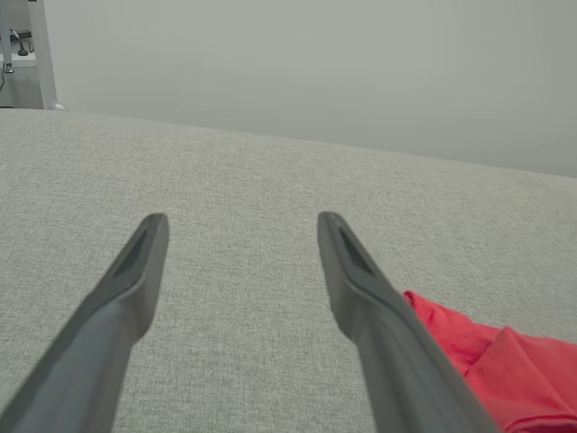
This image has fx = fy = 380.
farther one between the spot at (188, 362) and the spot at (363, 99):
the spot at (363, 99)
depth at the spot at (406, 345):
0.072 m
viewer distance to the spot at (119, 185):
0.303 m
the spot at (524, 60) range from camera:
0.638 m
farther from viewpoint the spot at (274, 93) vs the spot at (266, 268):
the spot at (274, 93)
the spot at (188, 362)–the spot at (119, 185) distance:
0.171 m
